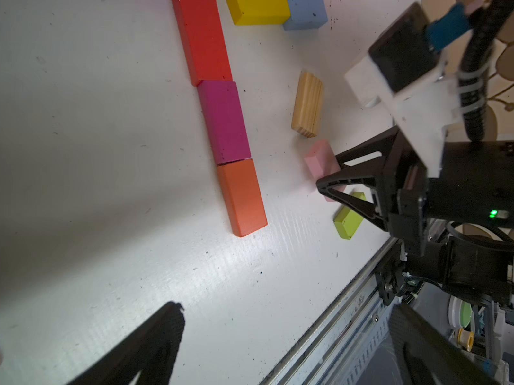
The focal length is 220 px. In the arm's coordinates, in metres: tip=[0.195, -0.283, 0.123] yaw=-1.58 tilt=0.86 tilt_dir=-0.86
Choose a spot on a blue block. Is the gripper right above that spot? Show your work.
Blue block: at (309, 15)
Going straight down, the gripper lands at: (202, 262)
Offset right in the image ≈ 0.099 m
Offset up in the image ≈ 0.234 m
Image right, in the arm's axes = (cos(yaw), sin(yaw)) = (cos(-1.58), sin(-1.58)) = (-0.009, -1.000)
Image up, in the arm's axes = (-sin(yaw), cos(yaw)) = (1.000, -0.009)
Move = offset right × image right + offset up × image up = 0.099 × (-0.009, -1.000) + 0.234 × (1.000, -0.009) = (0.233, -0.101) m
Target = tip + move = (0.195, -0.283) + (0.233, -0.101) = (0.428, -0.384) m
Length of the move = √(0.233² + (-0.101)²) = 0.254 m
Lined up (within 0.02 m)? 0.254 ≥ 0.02, so no
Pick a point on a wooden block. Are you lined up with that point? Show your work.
Wooden block: at (238, 181)
Going straight down, the gripper lands at: (202, 262)
Offset right in the image ≈ 0.023 m
Offset up in the image ≈ 0.062 m
Image right, in the arm's axes = (cos(yaw), sin(yaw)) = (cos(-1.58), sin(-1.58)) = (-0.009, -1.000)
Image up, in the arm's axes = (-sin(yaw), cos(yaw)) = (1.000, -0.009)
Move = offset right × image right + offset up × image up = 0.023 × (-0.009, -1.000) + 0.062 × (1.000, -0.009) = (0.062, -0.024) m
Target = tip + move = (0.195, -0.283) + (0.062, -0.024) = (0.257, -0.307) m
Length of the move = √(0.062² + (-0.024)²) = 0.066 m
Lined up (within 0.02 m)? 0.066 ≥ 0.02, so no
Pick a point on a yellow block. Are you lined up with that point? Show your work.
Yellow block: at (251, 12)
Going straight down, the gripper lands at: (202, 262)
Offset right in the image ≈ 0.031 m
Offset up in the image ≈ 0.201 m
Image right, in the arm's axes = (cos(yaw), sin(yaw)) = (cos(-1.58), sin(-1.58)) = (-0.009, -1.000)
Image up, in the arm's axes = (-sin(yaw), cos(yaw)) = (1.000, -0.009)
Move = offset right × image right + offset up × image up = 0.031 × (-0.009, -1.000) + 0.201 × (1.000, -0.009) = (0.201, -0.033) m
Target = tip + move = (0.195, -0.283) + (0.201, -0.033) = (0.396, -0.316) m
Length of the move = √(0.201² + (-0.033)²) = 0.204 m
Lined up (within 0.02 m)? 0.204 ≥ 0.02, so no
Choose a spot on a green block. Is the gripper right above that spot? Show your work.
Green block: at (347, 221)
Going straight down, the gripper lands at: (202, 262)
Offset right in the image ≈ 0.175 m
Offset up in the image ≈ 0.023 m
Image right, in the arm's axes = (cos(yaw), sin(yaw)) = (cos(-1.58), sin(-1.58)) = (-0.009, -1.000)
Image up, in the arm's axes = (-sin(yaw), cos(yaw)) = (1.000, -0.009)
Move = offset right × image right + offset up × image up = 0.175 × (-0.009, -1.000) + 0.023 × (1.000, -0.009) = (0.021, -0.175) m
Target = tip + move = (0.195, -0.283) + (0.021, -0.175) = (0.216, -0.458) m
Length of the move = √(0.021² + (-0.175)²) = 0.176 m
Lined up (within 0.02 m)? 0.176 ≥ 0.02, so no
